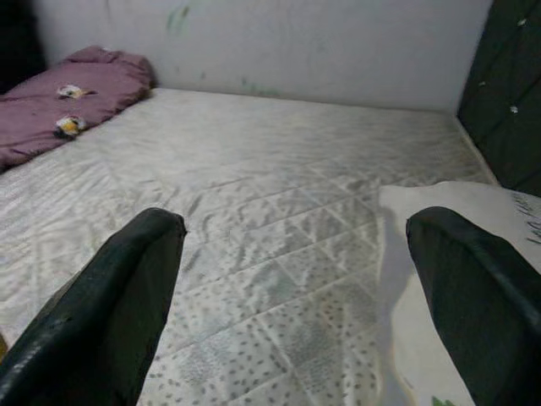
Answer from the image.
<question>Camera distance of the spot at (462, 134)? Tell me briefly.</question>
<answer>About 1111 mm.</answer>
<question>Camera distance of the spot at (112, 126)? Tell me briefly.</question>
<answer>About 1174 mm.</answer>
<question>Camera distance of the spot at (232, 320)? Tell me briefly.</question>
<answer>About 536 mm.</answer>
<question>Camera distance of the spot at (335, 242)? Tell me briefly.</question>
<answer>About 691 mm.</answer>
